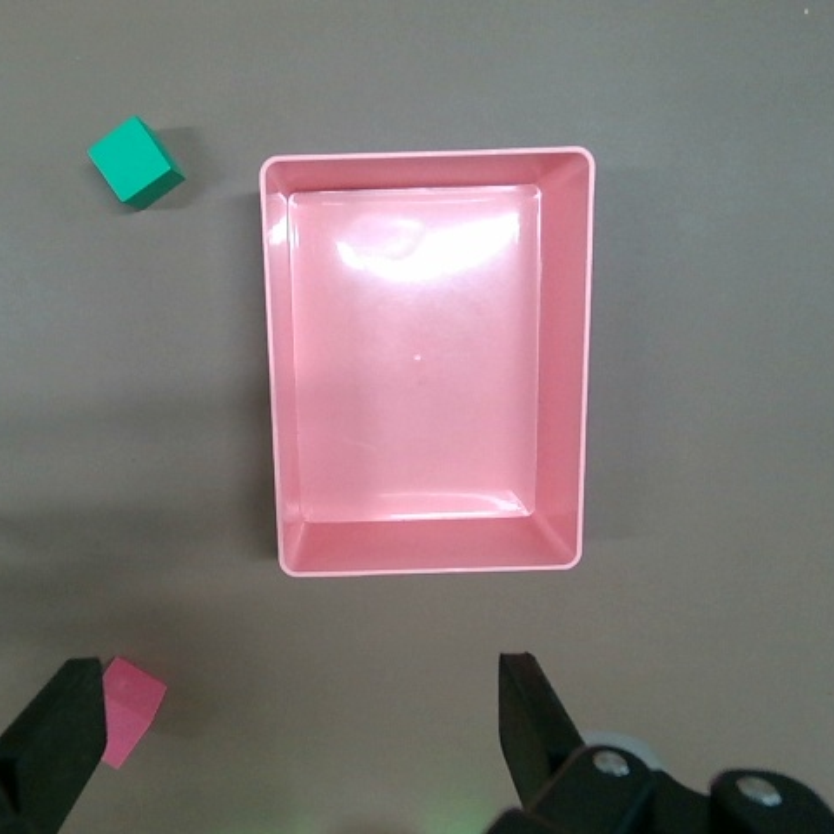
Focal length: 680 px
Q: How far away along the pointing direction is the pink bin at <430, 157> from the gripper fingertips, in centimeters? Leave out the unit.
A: 35.4
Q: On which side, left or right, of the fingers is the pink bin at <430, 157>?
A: right
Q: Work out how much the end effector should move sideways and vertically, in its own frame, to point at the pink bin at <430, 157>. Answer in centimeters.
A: right: 7.6, up: 21.3
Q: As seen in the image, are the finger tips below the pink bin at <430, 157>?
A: yes
